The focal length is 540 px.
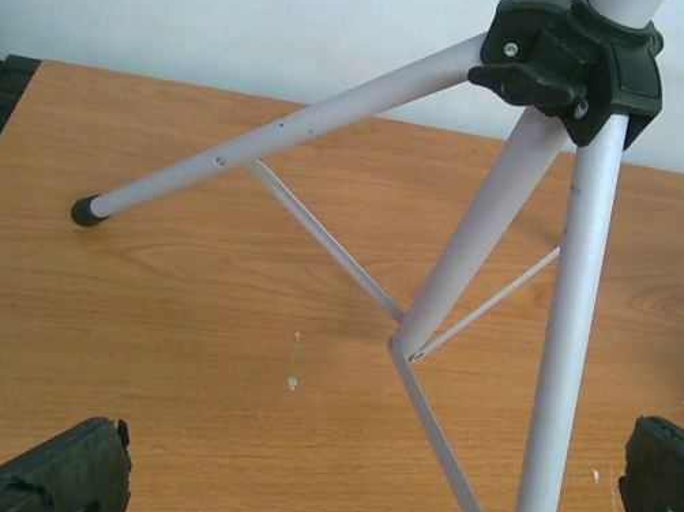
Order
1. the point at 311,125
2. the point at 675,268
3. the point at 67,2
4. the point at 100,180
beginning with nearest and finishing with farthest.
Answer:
the point at 311,125 → the point at 100,180 → the point at 67,2 → the point at 675,268

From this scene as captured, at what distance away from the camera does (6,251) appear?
1.134ft

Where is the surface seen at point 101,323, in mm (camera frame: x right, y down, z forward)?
(-146, 41, 330)

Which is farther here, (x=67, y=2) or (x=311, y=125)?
(x=67, y=2)

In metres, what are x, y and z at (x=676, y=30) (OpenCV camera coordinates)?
(0.303, -0.204, 0.464)

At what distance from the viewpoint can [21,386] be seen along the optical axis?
0.297 meters

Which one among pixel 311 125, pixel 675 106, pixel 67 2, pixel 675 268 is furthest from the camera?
pixel 675 106

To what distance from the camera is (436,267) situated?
10.08 inches

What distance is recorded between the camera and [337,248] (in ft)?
0.975

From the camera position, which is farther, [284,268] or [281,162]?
[281,162]

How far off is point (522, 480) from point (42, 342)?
0.273m

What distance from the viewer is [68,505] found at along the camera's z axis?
0.262ft

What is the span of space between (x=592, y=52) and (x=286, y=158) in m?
0.331

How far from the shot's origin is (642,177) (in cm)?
56.8

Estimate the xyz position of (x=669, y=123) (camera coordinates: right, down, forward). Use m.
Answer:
(0.347, -0.141, 0.545)

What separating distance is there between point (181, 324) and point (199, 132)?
0.185 m

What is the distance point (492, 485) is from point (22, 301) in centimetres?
30.6

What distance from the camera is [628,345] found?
1.361 feet

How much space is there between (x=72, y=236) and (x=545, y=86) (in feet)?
1.060

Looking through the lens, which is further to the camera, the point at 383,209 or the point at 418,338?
the point at 383,209

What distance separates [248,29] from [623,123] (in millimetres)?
386

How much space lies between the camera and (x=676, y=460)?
0.075 m

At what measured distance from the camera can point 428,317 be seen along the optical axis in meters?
0.278
